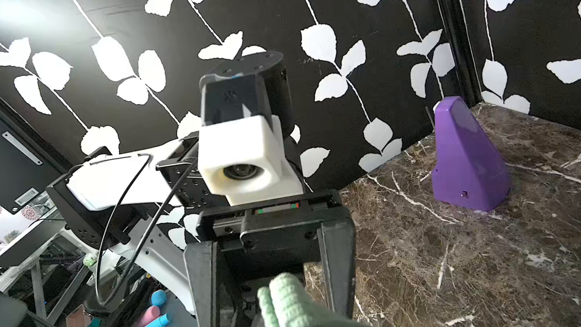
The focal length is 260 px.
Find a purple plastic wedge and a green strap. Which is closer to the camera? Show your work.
Purple plastic wedge: at (469, 175), depth ≈ 46.8 cm
Green strap: at (301, 318), depth ≈ 8.9 cm
Compare the depths: 8.9 < 46.8
Closer to the camera: green strap
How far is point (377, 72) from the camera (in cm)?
69.6
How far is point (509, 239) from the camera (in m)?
0.431
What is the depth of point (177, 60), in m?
0.642
